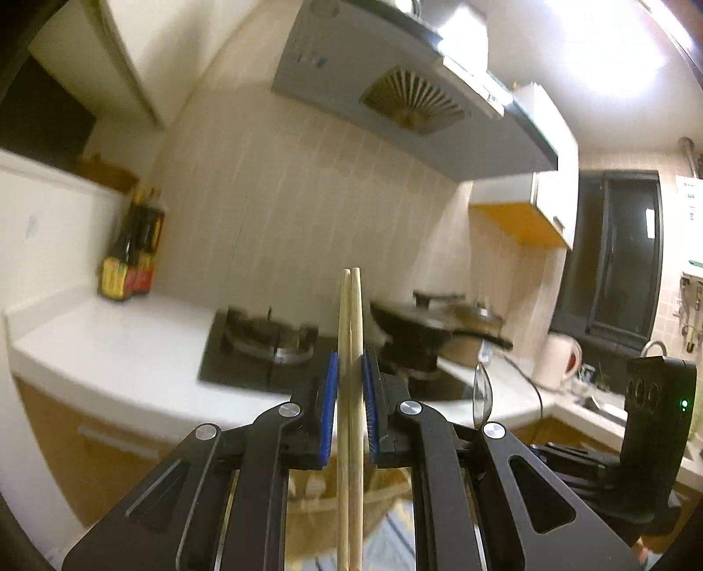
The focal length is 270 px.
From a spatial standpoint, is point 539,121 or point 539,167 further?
point 539,121

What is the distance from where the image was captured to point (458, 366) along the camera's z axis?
0.980 m

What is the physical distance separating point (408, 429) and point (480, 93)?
69.7cm

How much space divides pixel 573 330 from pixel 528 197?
99.0 cm

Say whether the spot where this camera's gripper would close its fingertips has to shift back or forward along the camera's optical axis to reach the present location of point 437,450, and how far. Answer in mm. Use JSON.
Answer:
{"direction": "back", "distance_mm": 70}

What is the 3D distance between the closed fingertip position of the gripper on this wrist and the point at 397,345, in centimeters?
67.1

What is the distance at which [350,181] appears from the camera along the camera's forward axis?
2.980 feet

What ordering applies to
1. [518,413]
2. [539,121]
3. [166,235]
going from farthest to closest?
1. [539,121]
2. [166,235]
3. [518,413]

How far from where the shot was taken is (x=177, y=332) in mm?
485

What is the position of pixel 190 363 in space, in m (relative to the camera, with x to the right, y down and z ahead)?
(-0.275, 0.123, 0.391)

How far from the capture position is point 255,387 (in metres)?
0.406

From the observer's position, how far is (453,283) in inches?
46.71

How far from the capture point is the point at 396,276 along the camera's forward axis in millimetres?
1055

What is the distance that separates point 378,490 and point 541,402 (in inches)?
33.73

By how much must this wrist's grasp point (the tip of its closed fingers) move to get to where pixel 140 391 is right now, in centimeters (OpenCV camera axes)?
(-28.0, 9.8, 12.9)

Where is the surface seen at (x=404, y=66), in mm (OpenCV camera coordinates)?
(139, -590, 519)

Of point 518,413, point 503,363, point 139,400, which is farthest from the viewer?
point 503,363

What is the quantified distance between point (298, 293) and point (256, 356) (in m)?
0.410

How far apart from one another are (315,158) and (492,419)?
944mm

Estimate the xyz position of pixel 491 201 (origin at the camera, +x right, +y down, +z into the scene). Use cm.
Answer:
(61.2, -39.5, 103.2)

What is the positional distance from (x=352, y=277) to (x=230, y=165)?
810 millimetres

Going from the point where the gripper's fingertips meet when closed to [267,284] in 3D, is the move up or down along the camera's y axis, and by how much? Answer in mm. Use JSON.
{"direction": "up", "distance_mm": 59}

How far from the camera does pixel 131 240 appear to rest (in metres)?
0.487

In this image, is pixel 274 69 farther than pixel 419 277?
No

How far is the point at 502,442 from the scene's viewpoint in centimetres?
6.0

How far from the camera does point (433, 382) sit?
698 millimetres

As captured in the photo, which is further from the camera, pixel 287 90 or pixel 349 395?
pixel 287 90
